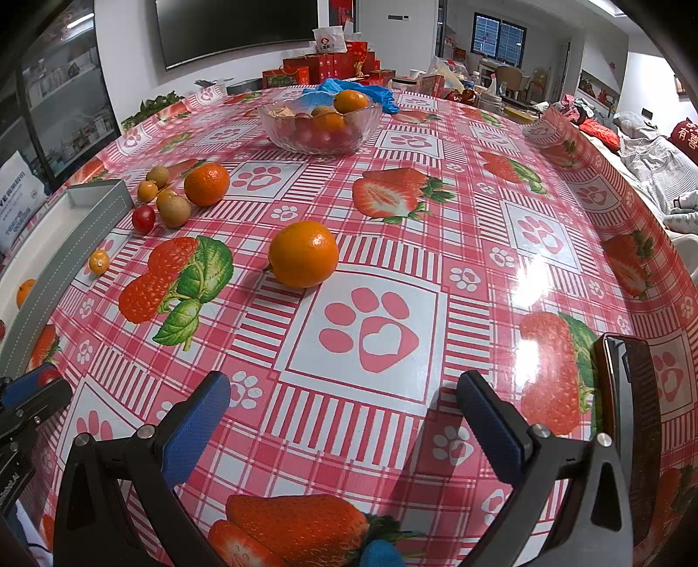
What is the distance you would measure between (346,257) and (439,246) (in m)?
0.062

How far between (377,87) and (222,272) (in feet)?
1.496

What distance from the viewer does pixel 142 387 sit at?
10.9cm

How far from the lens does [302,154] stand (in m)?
0.246

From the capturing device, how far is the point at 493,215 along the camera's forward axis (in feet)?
0.615

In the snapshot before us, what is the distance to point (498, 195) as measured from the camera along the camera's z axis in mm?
207

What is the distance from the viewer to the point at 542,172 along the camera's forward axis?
0.257 meters

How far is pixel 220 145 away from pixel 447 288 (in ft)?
1.052

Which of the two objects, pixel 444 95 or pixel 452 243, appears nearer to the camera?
pixel 452 243

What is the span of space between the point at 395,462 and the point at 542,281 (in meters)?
0.152

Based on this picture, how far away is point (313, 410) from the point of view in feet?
0.354

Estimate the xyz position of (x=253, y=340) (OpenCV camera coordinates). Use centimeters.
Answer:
(-4.4, 2.1, 12.8)

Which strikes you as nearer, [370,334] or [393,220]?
[370,334]

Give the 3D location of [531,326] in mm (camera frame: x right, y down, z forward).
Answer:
(111, 17, 129)

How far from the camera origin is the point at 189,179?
177 mm

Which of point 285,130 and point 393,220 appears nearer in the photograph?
point 393,220

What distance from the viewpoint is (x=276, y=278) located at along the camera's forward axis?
13.7 cm

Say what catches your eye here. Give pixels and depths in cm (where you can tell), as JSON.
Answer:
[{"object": "orange", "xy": [303, 253], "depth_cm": 12.5}, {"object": "dark phone", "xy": [628, 392]}]
